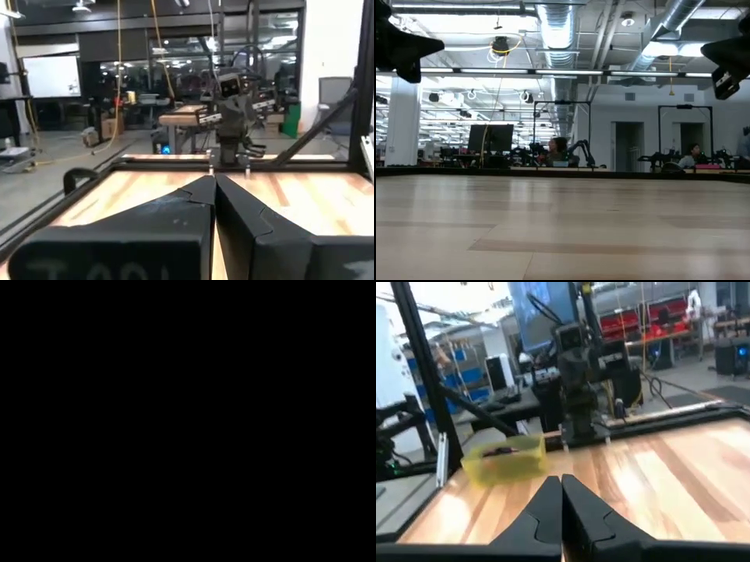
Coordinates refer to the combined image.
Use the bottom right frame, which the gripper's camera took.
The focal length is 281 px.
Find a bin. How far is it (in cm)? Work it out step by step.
Pixel: (503, 463)
Edge pixels: (462, 469), (545, 453)
Size in the image = √((545 − 462)² + (469 − 453)²) = 85 px
True size ≈ 18.7 cm
Depth = focal length × true size ÷ size in the image = 281 × 18.7 ÷ 85 = 61.8 cm
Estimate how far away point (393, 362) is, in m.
4.012
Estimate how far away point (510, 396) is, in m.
1.247
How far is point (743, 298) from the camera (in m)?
4.095
